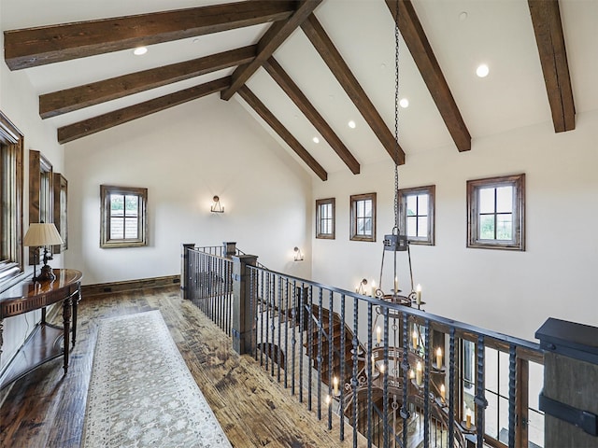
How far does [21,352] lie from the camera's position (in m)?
2.83

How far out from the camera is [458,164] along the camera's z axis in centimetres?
532

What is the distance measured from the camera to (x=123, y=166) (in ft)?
19.4

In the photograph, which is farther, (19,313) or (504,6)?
(504,6)

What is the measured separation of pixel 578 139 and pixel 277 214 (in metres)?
6.12

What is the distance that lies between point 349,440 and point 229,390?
42.5 inches

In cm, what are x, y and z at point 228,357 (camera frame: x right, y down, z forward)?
(-76, 143, 312)

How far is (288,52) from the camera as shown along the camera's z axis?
5.22 meters

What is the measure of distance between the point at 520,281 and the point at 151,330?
5.43 metres

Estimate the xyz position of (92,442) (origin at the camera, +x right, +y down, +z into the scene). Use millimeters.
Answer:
(-1356, 1442, 1910)

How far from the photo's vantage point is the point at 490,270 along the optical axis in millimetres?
4855

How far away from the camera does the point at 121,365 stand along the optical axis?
9.52 feet

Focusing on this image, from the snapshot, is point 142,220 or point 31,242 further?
point 142,220

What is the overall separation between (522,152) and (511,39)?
1.73 metres

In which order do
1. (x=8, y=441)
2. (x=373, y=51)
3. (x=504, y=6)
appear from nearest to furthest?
1. (x=8, y=441)
2. (x=504, y=6)
3. (x=373, y=51)

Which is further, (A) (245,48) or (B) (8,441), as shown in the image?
(A) (245,48)

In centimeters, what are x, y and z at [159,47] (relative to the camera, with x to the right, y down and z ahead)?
(-173, -219, 359)

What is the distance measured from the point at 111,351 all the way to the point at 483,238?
5.67 metres

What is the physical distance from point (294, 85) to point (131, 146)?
3.58 meters

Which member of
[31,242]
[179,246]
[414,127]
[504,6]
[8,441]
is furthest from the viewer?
[179,246]

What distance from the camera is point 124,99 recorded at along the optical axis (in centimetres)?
477

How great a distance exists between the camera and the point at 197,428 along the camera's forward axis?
205cm

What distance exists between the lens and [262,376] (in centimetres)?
275
